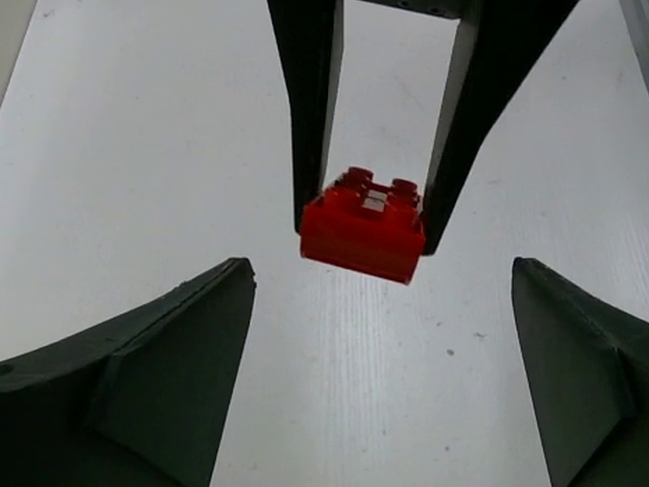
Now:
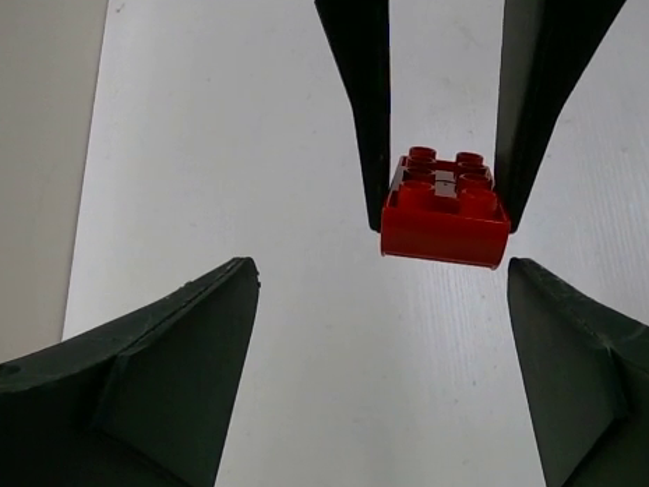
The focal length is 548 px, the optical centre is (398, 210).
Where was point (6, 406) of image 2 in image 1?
on the gripper
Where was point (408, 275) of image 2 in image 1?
[326, 317]
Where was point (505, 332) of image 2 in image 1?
[420, 382]
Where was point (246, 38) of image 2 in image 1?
[183, 63]
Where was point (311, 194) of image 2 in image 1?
[233, 226]
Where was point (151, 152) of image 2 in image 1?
[60, 165]
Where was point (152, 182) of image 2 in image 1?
[57, 195]
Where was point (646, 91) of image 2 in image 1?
[566, 163]
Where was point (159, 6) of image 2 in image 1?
[93, 18]
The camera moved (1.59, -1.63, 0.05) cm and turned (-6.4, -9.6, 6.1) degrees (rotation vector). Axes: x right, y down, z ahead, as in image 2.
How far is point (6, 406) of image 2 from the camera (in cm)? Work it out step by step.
Match in image 1: it moves with the camera, so can't triangulate
Depth ≈ 5.7 cm
